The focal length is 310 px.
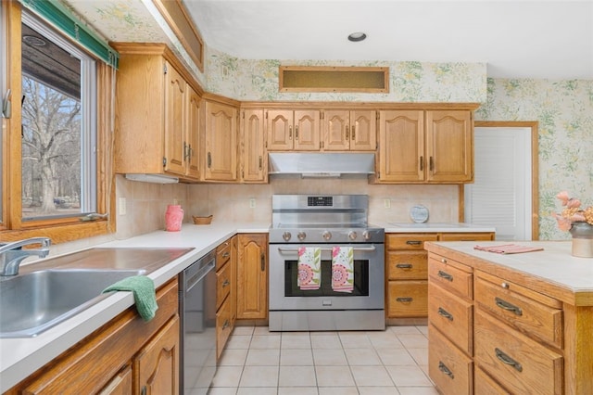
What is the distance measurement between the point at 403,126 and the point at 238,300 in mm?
2249

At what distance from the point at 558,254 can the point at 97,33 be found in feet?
8.61

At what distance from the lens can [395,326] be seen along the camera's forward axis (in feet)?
9.30

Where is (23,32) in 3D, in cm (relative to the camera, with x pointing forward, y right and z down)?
(138, -120, -72)

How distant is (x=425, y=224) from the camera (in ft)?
10.2

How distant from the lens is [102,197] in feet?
6.16

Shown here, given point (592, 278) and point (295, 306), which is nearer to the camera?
point (592, 278)

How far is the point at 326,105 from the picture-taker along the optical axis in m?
3.03

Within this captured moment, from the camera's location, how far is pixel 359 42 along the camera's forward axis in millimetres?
2734

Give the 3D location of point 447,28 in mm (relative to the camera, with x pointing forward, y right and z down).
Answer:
(2529, 1212, -1362)

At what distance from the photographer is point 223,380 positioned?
198cm

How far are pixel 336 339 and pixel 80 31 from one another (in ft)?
8.72

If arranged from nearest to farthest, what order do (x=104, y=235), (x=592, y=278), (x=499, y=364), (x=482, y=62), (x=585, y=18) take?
(x=592, y=278) → (x=499, y=364) → (x=104, y=235) → (x=585, y=18) → (x=482, y=62)

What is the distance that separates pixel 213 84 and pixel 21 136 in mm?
1828

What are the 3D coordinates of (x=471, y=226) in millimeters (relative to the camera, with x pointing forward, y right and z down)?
(2957, 1644, 275)

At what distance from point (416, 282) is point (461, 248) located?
48.8 inches

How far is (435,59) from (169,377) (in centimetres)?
332

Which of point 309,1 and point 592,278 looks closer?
point 592,278

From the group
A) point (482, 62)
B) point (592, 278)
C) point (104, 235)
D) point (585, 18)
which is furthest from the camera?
point (482, 62)

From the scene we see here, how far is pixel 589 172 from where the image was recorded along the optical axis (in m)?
3.55

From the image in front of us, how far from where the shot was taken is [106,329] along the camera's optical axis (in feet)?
2.66

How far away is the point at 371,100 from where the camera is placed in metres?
3.07

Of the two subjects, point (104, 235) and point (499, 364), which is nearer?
point (499, 364)
